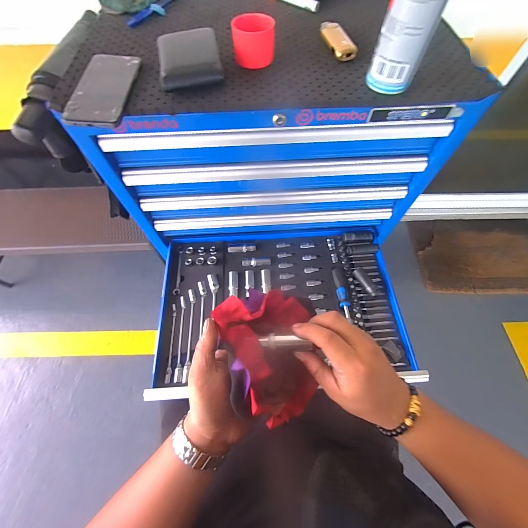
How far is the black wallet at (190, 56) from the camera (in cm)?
37.6
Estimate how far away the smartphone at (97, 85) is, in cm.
37.2
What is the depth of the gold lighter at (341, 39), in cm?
43.3
